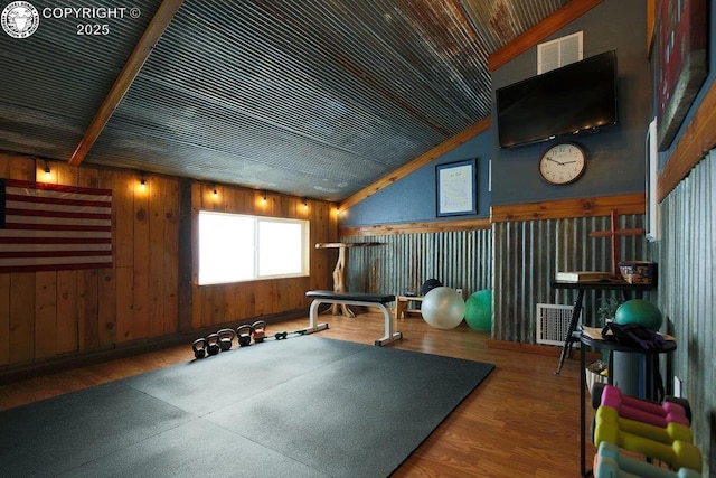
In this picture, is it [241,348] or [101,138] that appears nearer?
[101,138]

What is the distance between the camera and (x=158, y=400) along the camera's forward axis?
2.80m

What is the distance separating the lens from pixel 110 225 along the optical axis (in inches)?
162

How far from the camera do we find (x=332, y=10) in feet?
10.2

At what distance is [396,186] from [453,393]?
14.6ft

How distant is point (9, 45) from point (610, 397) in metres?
4.09

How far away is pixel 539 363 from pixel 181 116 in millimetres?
4688

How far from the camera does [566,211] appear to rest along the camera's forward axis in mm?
3818

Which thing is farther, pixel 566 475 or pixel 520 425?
pixel 520 425

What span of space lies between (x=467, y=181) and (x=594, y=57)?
8.56 ft

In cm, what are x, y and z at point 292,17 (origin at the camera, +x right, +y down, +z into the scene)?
(-58, -197, 305)

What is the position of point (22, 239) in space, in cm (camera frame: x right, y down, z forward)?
(-343, 0, 351)

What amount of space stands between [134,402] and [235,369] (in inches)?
36.5

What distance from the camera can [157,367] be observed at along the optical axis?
12.2 ft

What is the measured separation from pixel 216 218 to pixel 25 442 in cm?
363

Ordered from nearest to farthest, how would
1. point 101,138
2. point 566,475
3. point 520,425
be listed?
1. point 566,475
2. point 520,425
3. point 101,138

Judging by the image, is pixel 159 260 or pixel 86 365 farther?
pixel 159 260

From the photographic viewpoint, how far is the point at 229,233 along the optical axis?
5625 mm

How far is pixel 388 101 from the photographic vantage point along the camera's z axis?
4523 mm

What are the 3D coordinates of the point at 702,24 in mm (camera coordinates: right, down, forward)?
(1159, -724, 1155)

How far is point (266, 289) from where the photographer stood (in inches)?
239

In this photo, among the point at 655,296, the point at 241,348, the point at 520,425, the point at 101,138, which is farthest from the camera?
the point at 241,348

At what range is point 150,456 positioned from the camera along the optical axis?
202 centimetres
